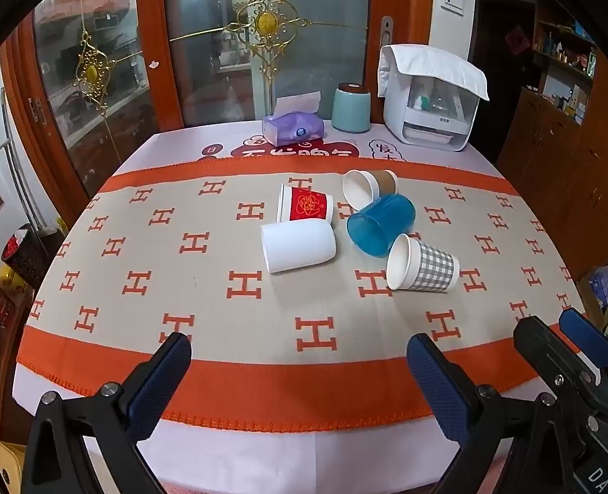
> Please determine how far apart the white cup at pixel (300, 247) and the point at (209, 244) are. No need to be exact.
The distance is about 15 cm.
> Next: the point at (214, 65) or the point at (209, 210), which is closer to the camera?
That's the point at (209, 210).
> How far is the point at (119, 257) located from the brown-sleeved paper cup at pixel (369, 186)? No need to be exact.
Roughly 44 cm.
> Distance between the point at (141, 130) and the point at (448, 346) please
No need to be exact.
Around 229 cm, point to point.
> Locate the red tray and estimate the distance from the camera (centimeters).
I don't see any red tray in this image.
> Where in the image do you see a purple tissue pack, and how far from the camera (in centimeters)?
(293, 127), 58 cm
